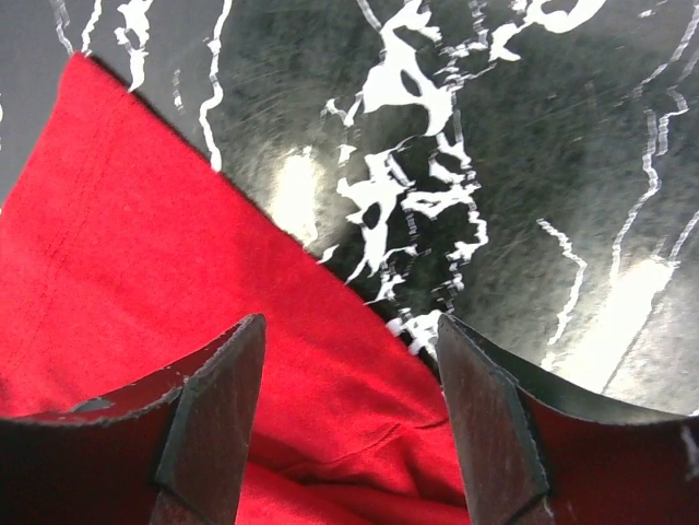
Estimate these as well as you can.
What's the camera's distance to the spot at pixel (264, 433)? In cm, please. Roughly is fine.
17cm
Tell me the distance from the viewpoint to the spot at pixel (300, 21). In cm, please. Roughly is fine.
13cm
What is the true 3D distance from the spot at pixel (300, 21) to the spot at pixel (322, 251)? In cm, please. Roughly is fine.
7cm
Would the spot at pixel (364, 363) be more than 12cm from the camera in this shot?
yes
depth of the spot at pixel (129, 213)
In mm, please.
161mm
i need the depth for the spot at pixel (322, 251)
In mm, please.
152mm
